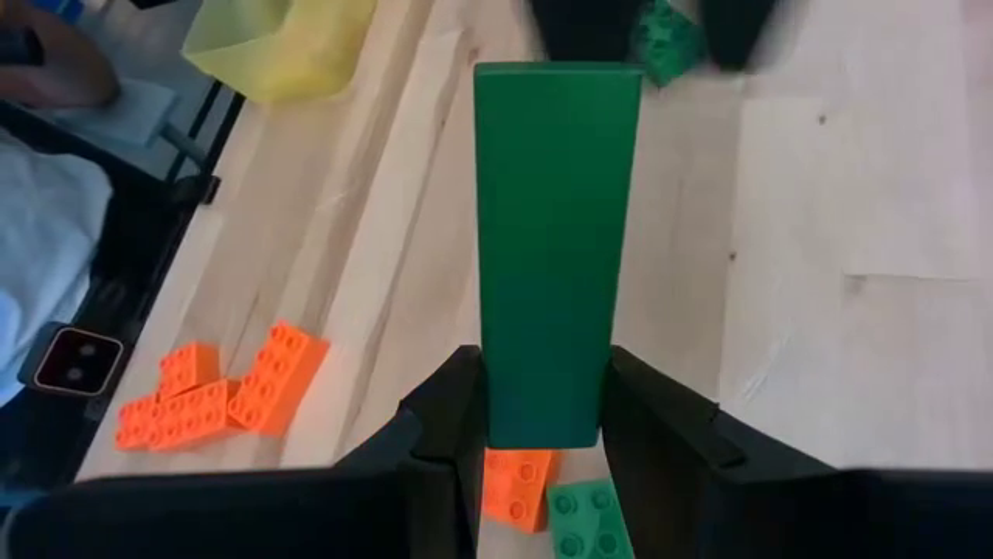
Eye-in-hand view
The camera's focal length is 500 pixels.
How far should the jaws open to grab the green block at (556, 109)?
2.3 cm
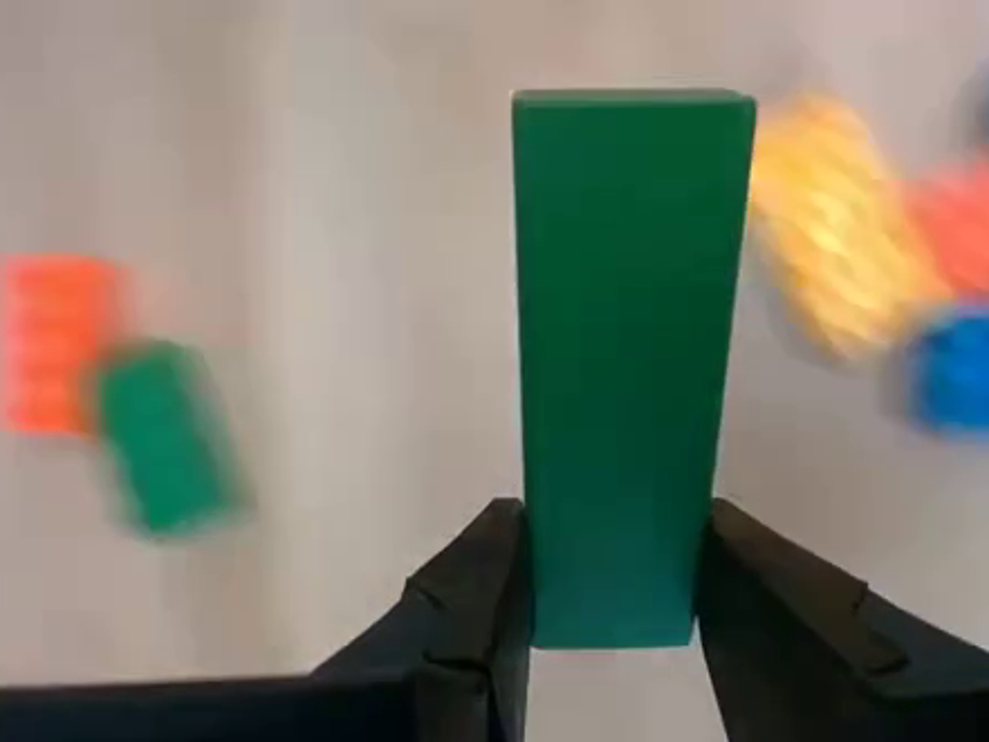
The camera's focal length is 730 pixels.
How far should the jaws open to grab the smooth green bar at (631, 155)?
2.3 cm
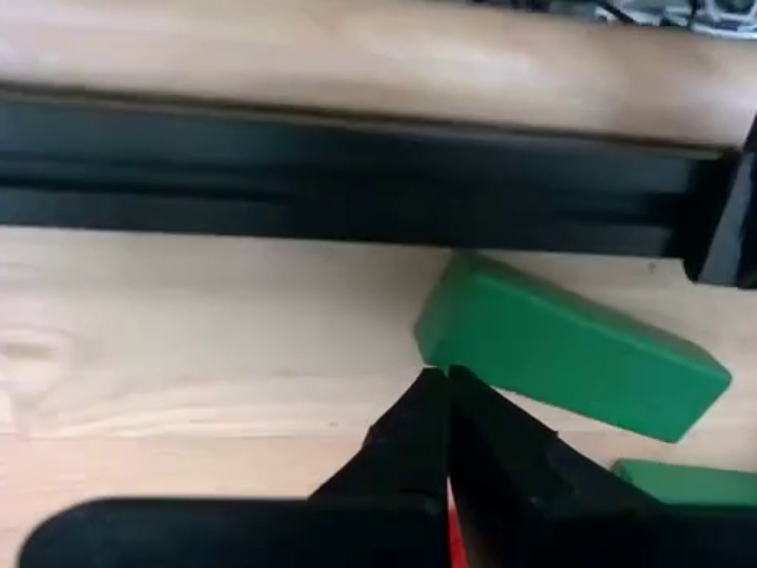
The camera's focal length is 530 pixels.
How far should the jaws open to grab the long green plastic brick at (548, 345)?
2.5 cm
